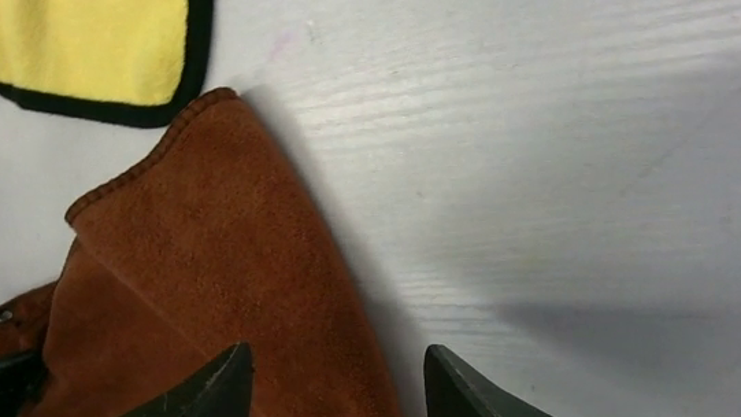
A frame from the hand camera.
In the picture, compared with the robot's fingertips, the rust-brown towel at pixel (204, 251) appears higher.
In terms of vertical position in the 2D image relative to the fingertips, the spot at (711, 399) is further down.
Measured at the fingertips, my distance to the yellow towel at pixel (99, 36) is 184 mm.
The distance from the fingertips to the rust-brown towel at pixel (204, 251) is 76 mm.
